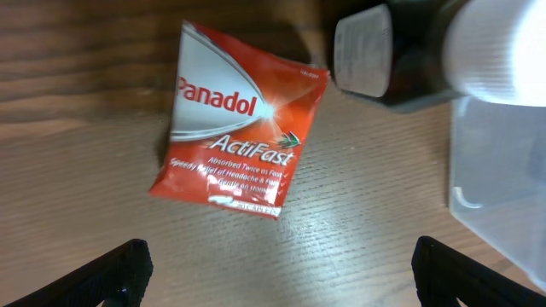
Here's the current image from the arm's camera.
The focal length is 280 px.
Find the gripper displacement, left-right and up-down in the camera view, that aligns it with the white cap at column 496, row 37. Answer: right: 2.1 inches / up: 2.7 inches
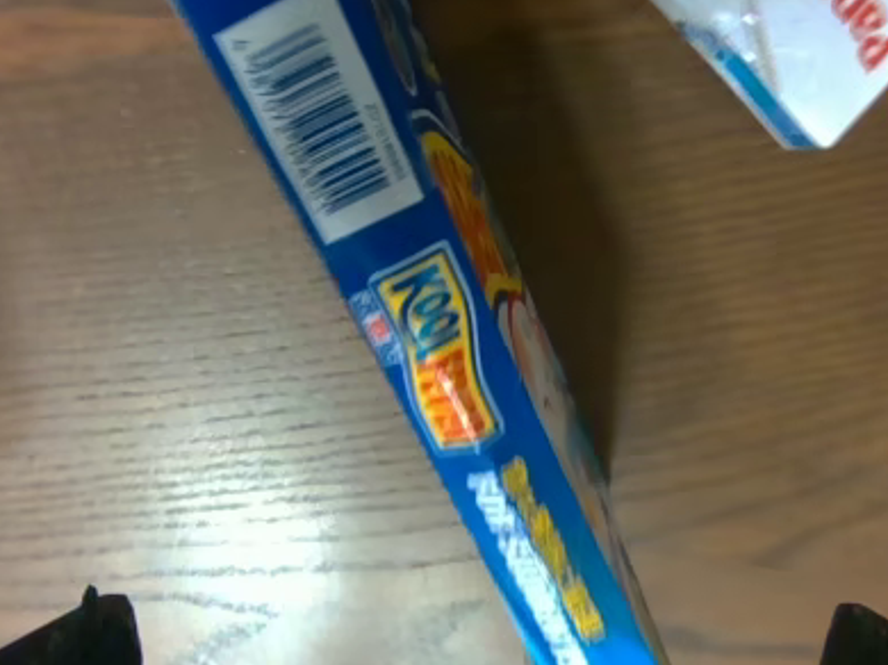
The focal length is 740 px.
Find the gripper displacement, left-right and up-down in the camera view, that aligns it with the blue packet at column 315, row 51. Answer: left: 1.0 inches / up: 2.8 inches
